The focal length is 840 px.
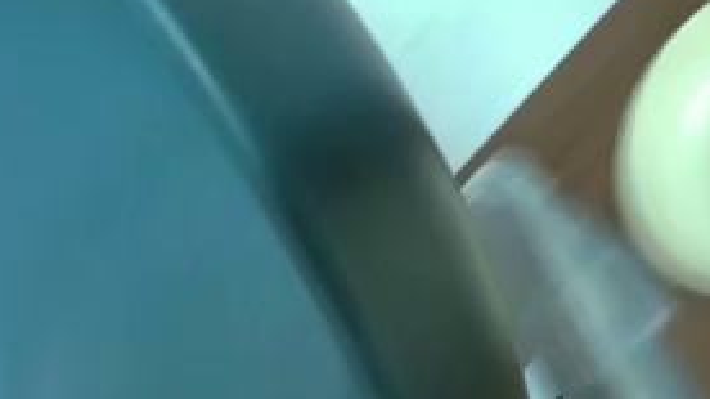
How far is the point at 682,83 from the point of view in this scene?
0.529 meters

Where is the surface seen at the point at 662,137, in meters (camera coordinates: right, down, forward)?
(0.203, -0.040, 0.527)

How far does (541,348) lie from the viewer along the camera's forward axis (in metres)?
0.600

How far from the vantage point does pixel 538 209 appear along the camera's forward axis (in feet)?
2.053

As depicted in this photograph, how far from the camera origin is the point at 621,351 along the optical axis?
0.540 meters

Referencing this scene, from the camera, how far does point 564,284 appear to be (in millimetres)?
590

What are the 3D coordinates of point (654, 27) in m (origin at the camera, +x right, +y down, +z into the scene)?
(0.228, -0.131, 0.604)

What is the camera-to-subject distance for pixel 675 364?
50.6 cm

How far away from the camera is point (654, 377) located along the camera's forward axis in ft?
1.686

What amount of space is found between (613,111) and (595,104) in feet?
0.073

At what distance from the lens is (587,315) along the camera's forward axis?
0.573 metres

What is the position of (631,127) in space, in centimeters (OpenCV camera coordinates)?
(18.3, -4.7, 52.9)

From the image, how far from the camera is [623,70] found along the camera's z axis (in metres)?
0.620
